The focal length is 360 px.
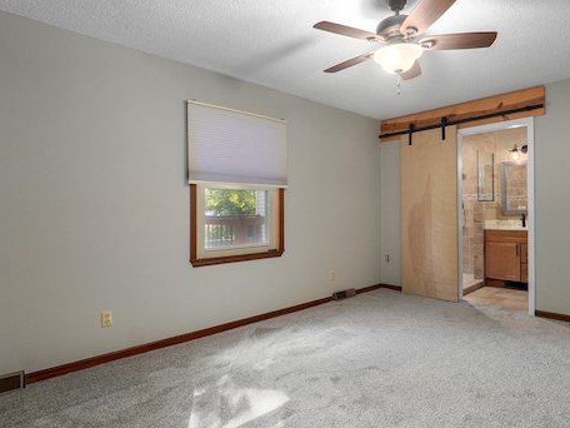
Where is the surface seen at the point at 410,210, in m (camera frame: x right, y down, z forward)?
(1.78, -0.05, 4.96)

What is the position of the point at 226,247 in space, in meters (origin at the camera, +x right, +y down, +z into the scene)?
(-0.57, 0.33, 3.75)

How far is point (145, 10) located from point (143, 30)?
1.02 feet

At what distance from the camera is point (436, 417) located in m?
2.02

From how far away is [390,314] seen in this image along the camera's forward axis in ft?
13.2

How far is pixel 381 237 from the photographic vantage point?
17.6ft

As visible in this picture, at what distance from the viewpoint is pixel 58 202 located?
2772mm

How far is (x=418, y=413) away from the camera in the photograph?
207cm

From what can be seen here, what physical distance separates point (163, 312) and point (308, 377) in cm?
142

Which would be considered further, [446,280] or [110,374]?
[446,280]

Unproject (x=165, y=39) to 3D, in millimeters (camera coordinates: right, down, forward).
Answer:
(-928, -1378, 2902)

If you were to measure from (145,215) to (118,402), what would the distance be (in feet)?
4.64

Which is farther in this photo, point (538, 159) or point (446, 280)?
point (446, 280)

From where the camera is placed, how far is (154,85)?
126 inches

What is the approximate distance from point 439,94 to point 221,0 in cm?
282

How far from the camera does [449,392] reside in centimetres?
229

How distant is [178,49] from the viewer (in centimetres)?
308

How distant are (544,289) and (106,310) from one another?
4276 millimetres

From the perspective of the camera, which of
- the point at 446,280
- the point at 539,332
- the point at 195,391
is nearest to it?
the point at 195,391

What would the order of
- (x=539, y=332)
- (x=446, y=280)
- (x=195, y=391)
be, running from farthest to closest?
(x=446, y=280) > (x=539, y=332) > (x=195, y=391)

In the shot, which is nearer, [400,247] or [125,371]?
[125,371]

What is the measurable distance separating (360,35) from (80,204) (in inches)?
92.5

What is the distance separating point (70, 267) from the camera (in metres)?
2.82
